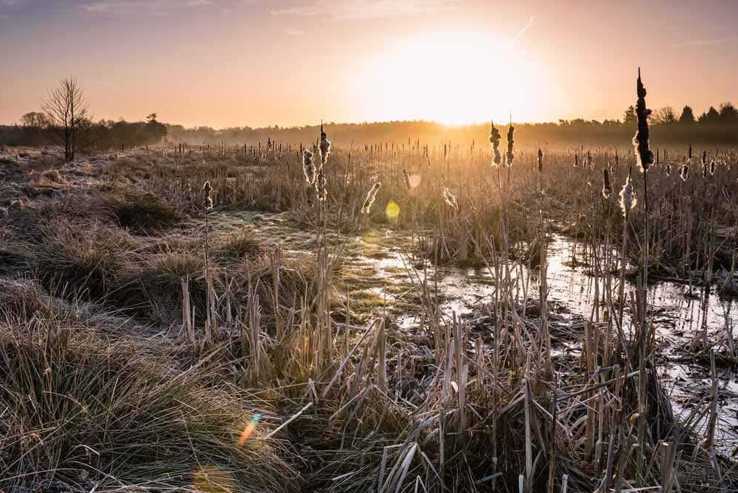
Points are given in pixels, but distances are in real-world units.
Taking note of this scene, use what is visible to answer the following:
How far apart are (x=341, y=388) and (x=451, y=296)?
241 centimetres

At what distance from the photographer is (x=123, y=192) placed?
8.76 m

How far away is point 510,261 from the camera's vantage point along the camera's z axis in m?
6.28

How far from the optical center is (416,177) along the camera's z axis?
1116 centimetres

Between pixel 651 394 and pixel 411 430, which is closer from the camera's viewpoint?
pixel 411 430

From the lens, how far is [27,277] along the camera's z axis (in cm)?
427

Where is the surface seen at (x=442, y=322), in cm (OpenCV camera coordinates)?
(59, 62, 404)

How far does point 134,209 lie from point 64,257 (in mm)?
3217

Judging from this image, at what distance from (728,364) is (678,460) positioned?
7.38 ft

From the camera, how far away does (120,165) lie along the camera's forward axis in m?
15.1

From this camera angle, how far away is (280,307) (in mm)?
3865

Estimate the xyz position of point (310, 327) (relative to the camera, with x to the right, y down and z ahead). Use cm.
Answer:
(-36, 49, 298)

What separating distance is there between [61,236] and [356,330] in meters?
3.30

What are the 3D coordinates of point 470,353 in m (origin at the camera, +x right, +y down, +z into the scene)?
(0.54, 0.58, 2.66)

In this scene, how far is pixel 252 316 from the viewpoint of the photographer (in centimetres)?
285

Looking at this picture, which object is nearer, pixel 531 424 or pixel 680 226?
pixel 531 424

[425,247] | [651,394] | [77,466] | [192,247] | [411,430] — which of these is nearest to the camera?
[77,466]

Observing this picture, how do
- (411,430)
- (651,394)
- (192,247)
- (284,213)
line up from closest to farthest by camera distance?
(411,430), (651,394), (192,247), (284,213)

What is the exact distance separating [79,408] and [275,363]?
3.87ft

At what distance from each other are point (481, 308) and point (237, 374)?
1810 millimetres

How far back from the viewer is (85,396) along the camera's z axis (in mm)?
2070

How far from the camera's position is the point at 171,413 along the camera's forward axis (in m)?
2.01

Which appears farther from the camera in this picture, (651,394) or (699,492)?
(651,394)
